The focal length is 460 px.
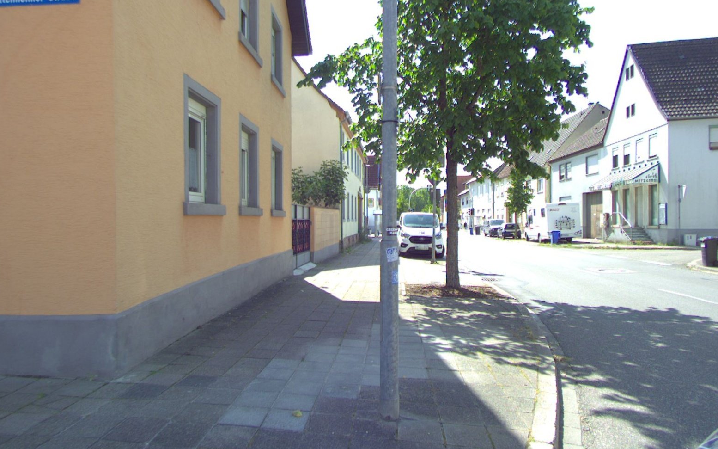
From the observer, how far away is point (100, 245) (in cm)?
397

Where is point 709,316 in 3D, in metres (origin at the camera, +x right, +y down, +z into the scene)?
(5.68, 1.43, 7.63)

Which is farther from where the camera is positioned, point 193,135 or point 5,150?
point 193,135

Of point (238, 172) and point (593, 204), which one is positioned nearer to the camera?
point (238, 172)

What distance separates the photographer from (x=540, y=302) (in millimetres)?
8995

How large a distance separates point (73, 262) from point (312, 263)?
11039 mm

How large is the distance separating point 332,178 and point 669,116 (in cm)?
1999

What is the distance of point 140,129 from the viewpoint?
173 inches

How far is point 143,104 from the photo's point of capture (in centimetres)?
444

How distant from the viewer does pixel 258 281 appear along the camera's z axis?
8624 millimetres

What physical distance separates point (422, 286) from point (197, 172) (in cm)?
511

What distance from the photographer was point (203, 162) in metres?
6.57

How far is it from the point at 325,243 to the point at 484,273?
6.39 meters

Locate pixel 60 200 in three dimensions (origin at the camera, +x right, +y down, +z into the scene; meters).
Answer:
(-2.64, -0.20, 3.97)

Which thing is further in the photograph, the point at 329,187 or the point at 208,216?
the point at 329,187

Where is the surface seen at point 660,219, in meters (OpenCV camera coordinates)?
(17.84, -0.26, 27.78)

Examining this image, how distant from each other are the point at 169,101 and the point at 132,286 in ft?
6.73

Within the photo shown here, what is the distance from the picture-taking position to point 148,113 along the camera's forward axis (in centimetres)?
455

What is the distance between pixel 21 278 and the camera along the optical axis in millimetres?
3953

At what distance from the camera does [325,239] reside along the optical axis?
17786mm

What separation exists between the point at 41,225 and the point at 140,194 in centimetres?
85

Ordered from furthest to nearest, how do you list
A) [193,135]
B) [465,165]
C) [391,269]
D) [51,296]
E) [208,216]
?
1. [391,269]
2. [465,165]
3. [193,135]
4. [208,216]
5. [51,296]

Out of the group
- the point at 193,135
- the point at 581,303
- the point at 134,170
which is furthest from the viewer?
the point at 581,303
